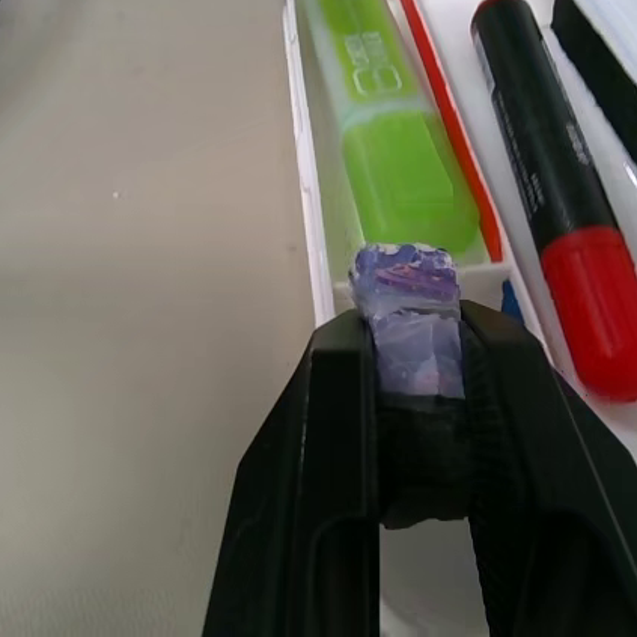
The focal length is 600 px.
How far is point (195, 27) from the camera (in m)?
0.213
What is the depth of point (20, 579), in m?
0.115
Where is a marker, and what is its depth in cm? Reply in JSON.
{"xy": [604, 313], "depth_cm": 12.6}
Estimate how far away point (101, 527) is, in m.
0.120
